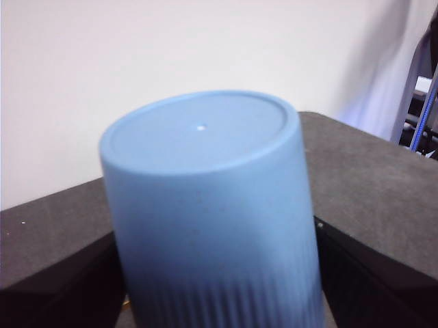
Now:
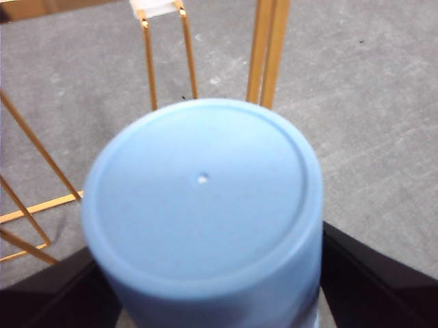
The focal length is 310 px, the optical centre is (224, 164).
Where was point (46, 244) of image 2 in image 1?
out of view
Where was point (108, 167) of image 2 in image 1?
moved
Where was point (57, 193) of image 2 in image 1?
out of view
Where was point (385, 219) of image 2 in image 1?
out of view
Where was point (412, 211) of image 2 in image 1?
out of view
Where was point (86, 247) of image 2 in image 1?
on the gripper
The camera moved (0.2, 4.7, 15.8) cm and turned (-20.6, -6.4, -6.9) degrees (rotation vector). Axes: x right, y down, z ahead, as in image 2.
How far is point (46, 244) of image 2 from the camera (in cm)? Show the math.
Same point in image 1: out of view, so can't triangulate
Depth by eye ≈ 22.5 cm
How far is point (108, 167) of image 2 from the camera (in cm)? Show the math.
Same point in image 1: it moved, so can't triangulate
Depth by eye ≈ 8.2 cm
